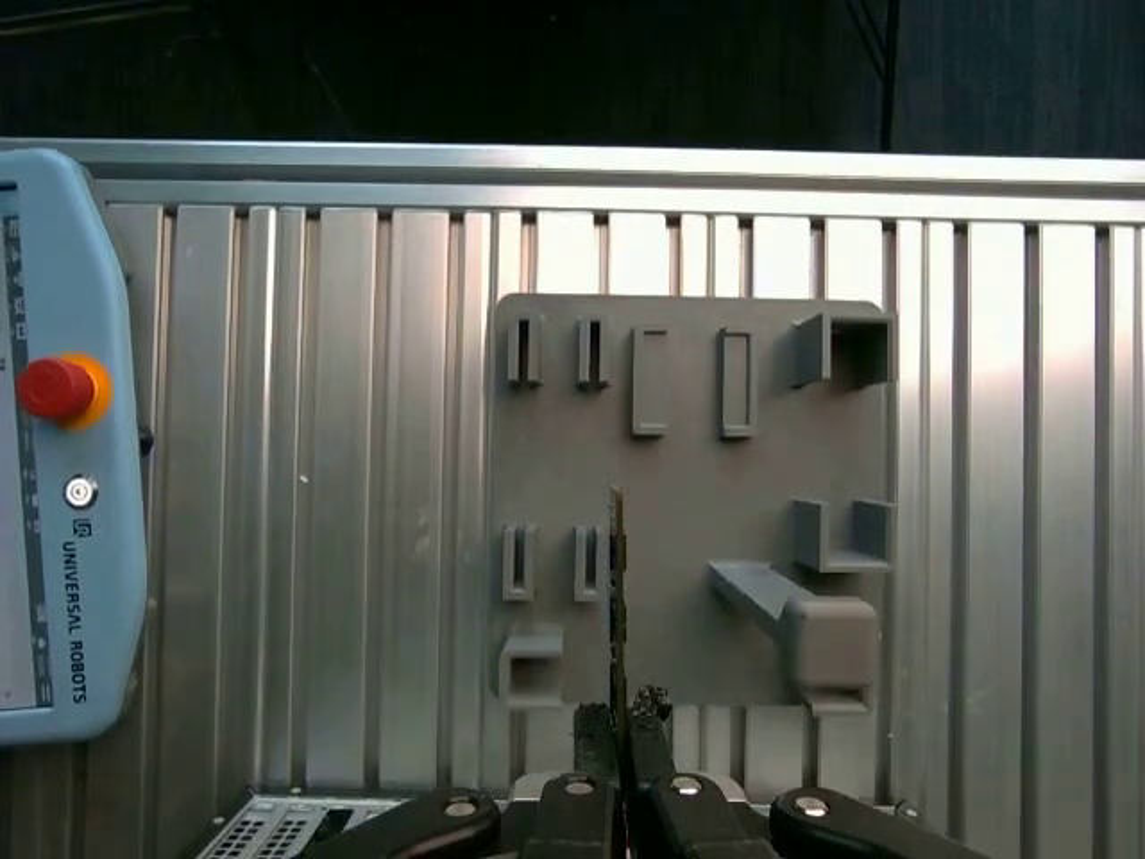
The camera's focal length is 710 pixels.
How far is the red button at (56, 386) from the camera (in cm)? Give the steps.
Real span: about 2.8 cm
Edge pixels: (56, 358), (56, 419)
Span in the image = 419 - 358 = 61 px
Distance = focal length * real span / span in the image = 710 * 2.8 / 61 = 32.6 cm
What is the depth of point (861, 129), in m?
1.200
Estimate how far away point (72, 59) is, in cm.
120.0
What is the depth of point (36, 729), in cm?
34.2
